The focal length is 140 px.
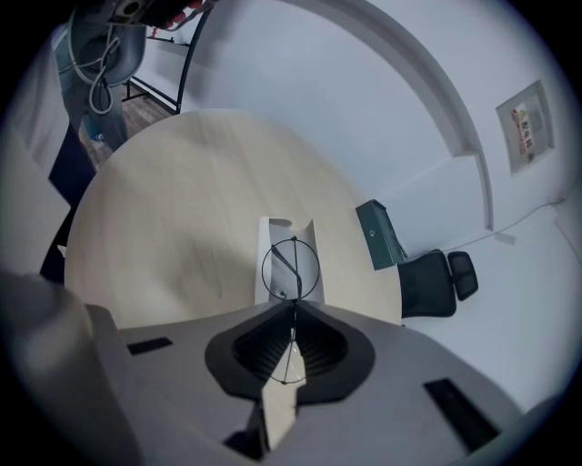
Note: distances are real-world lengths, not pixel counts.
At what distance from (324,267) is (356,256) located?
149 mm

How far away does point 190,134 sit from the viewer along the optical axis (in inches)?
8.74

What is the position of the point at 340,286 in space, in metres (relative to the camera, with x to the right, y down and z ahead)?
(0.111, 0.125, 0.300)

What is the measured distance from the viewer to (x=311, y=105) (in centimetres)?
65.8

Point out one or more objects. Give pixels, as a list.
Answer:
- glasses case [265,238]

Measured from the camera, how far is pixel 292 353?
0.182 m

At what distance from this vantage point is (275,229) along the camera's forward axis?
25.3cm

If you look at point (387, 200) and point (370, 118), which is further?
point (387, 200)

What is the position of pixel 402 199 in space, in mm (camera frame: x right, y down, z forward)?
(771, -233, 805)

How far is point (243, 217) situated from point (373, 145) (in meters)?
0.913

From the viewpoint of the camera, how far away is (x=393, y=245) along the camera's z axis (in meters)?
0.442

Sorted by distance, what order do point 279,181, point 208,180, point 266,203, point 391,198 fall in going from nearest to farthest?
point 208,180, point 266,203, point 279,181, point 391,198

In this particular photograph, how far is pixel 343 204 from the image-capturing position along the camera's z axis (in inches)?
18.41

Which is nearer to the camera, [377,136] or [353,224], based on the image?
[353,224]

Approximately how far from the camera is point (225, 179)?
237 mm

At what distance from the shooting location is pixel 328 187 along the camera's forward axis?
1.489 feet

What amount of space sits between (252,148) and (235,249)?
0.268 metres

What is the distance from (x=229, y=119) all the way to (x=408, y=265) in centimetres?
141.1
